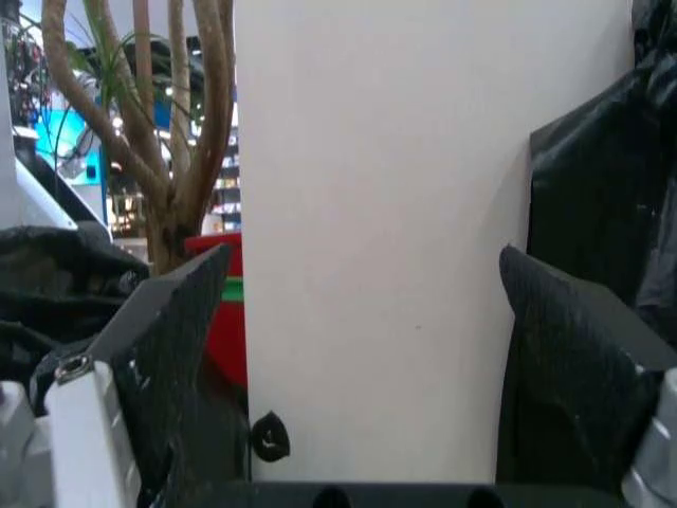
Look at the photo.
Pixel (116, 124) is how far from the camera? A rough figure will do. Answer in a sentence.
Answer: Pixel (116, 124) sits 89 cm from the camera.
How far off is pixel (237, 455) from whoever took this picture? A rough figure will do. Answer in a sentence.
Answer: Seen from the camera, pixel (237, 455) lies at a depth of 51 cm.
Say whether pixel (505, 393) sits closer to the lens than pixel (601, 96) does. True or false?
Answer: False.
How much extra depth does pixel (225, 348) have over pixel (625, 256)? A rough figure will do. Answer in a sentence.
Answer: Depth-wise, pixel (225, 348) exceeds pixel (625, 256) by 33 cm.
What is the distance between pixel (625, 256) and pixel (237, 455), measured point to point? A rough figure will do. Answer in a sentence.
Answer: The vector from pixel (625, 256) to pixel (237, 455) has a length of 54 cm.
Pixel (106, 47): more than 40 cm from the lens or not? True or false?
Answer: True.
